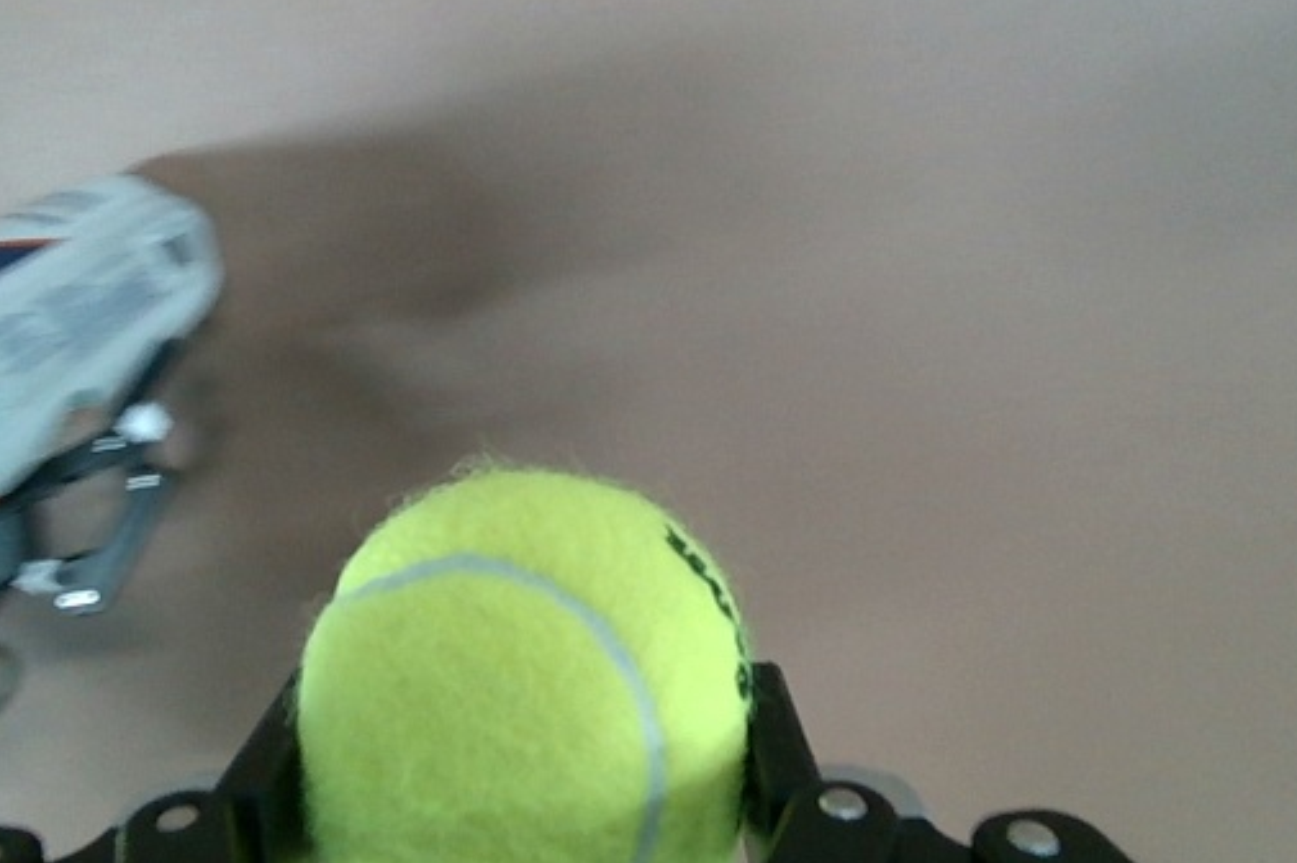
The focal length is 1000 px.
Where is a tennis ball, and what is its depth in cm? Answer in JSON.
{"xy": [525, 674], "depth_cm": 12.0}
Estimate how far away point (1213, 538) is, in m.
0.401
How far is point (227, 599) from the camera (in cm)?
49.7
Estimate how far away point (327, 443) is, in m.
0.452
